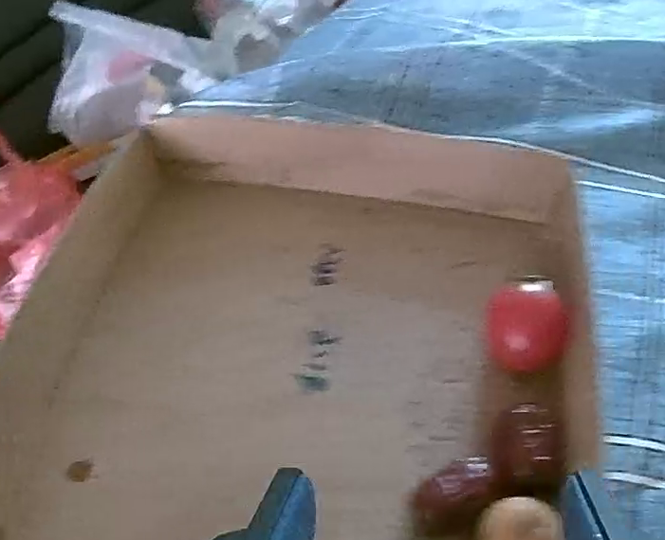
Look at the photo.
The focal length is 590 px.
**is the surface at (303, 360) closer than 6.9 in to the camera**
No

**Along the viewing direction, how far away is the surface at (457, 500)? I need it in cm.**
16.7

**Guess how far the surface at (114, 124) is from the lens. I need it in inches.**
31.2

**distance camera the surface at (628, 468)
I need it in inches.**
7.1

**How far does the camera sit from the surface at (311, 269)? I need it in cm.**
24.8

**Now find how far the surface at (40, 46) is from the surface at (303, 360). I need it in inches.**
35.7

